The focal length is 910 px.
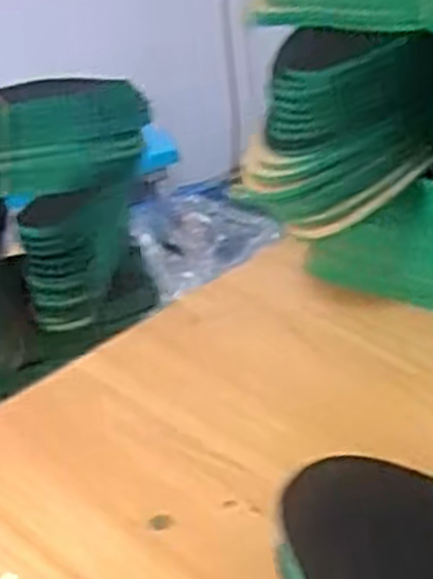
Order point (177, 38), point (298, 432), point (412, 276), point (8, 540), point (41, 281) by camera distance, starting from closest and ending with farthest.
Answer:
point (8, 540) < point (298, 432) < point (412, 276) < point (41, 281) < point (177, 38)

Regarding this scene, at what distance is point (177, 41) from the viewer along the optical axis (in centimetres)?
149.4

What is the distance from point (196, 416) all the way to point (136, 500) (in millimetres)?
70

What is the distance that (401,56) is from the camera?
49.0 cm

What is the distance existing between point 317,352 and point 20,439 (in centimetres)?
18.4

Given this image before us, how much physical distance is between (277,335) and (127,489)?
0.160m

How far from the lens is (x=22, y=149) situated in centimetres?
84.6

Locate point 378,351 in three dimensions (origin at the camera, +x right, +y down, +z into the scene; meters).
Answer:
(0.097, 0.037, 0.552)

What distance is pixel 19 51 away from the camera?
147.7cm

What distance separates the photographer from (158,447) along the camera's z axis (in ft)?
1.626

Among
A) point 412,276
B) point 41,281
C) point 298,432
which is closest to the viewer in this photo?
point 298,432

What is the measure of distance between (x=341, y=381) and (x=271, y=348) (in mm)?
54

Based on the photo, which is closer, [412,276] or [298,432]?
[298,432]

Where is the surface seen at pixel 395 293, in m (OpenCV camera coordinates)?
(0.117, 0.002, 0.601)

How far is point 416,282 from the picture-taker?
59.0cm

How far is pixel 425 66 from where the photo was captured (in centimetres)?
49.2

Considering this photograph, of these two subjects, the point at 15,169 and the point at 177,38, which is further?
the point at 177,38

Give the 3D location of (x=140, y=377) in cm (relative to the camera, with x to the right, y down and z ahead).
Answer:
(-4.6, 5.3, 55.2)

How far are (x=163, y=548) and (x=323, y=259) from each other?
0.269 metres

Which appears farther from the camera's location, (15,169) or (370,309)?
(15,169)

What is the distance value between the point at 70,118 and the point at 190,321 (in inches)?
13.29

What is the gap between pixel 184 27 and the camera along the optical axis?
4.778 ft

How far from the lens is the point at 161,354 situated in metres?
0.571
